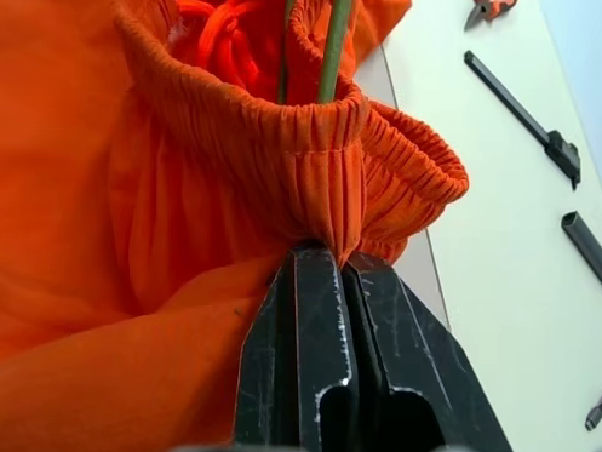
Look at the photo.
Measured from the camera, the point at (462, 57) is 42.1 centimeters away.
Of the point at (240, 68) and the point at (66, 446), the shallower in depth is the point at (66, 446).
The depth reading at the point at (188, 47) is 14.0 centimeters.
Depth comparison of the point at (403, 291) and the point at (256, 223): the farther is the point at (256, 223).
